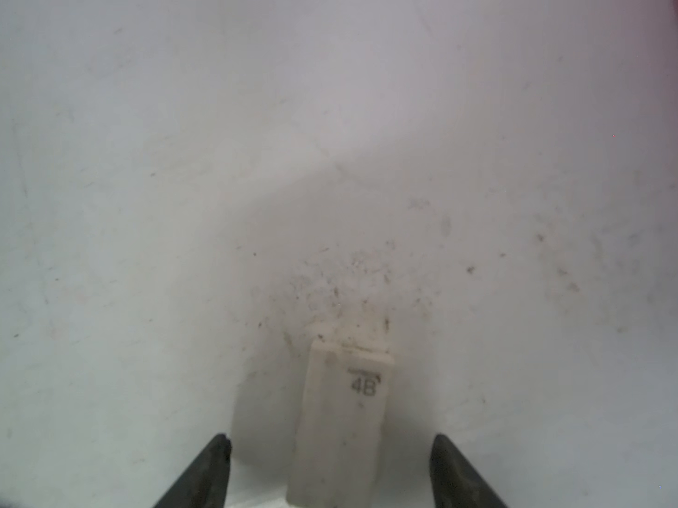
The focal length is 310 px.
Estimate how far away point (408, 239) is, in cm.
9.6
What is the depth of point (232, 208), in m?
0.099
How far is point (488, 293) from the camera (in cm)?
9.5
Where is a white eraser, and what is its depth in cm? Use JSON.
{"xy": [331, 482], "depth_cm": 9.1}
